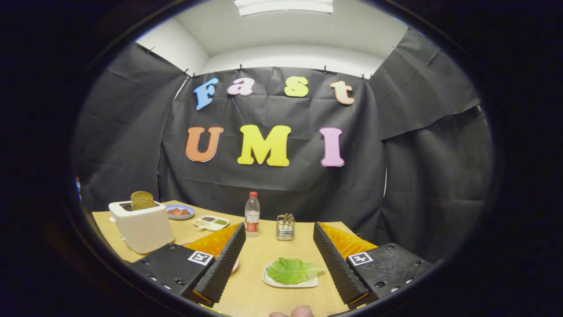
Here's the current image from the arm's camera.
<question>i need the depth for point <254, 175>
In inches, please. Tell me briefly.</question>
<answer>It's about 37.3 inches away.</answer>
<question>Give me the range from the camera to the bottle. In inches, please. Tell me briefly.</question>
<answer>The bottle sits about 21.1 inches away.</answer>
